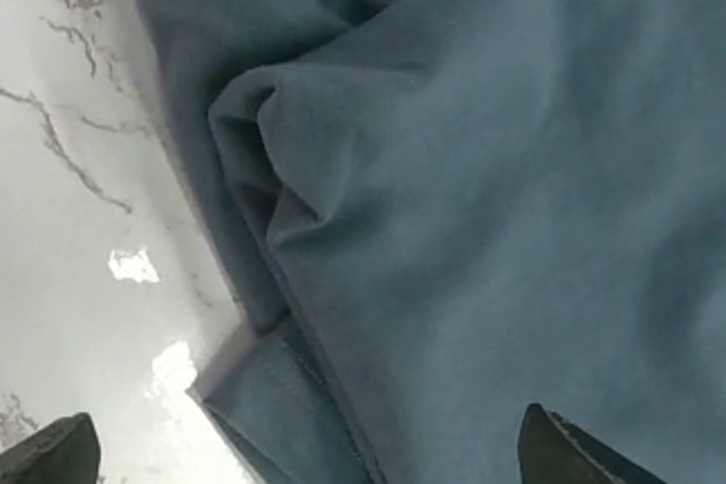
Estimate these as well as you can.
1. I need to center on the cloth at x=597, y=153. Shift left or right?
right
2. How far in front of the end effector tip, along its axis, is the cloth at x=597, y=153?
3.2 inches
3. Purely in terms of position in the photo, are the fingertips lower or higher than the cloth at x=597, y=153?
lower
